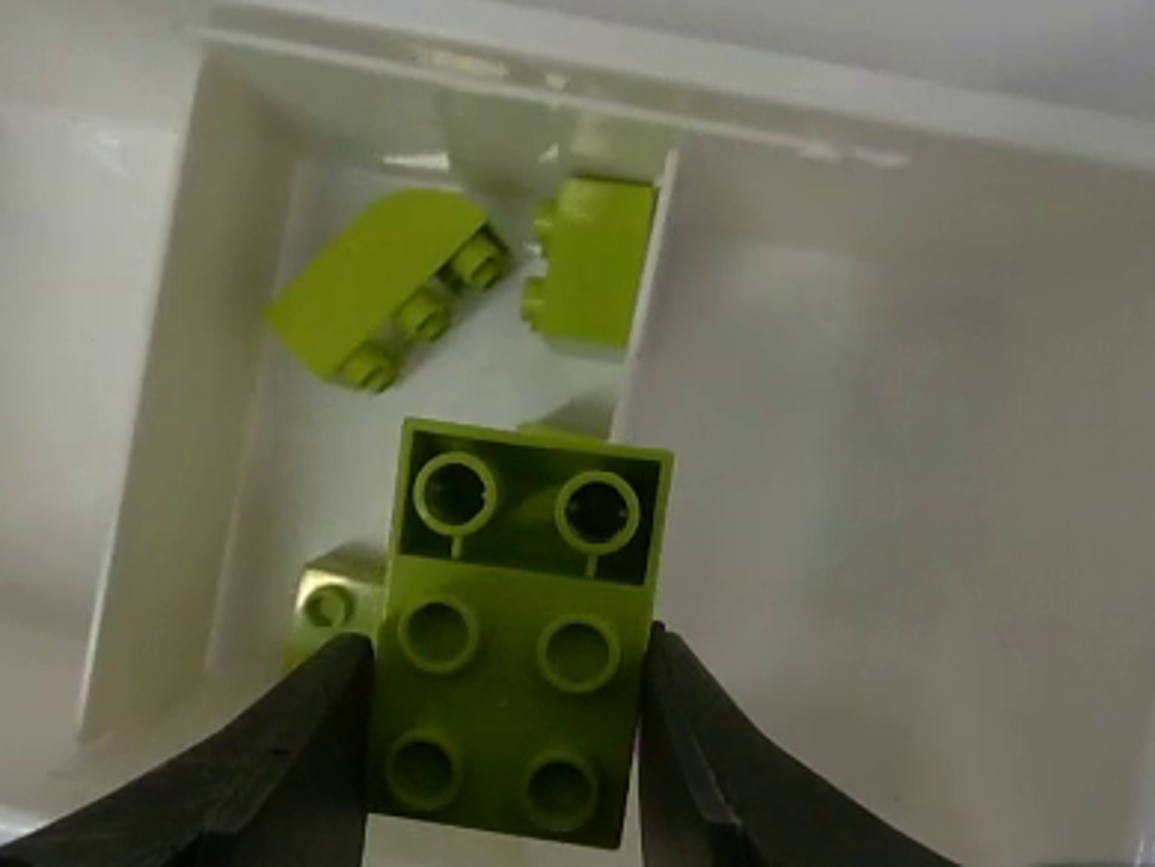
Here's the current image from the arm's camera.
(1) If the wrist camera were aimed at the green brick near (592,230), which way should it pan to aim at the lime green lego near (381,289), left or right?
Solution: left
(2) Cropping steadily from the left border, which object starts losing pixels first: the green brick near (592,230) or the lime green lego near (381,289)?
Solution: the lime green lego
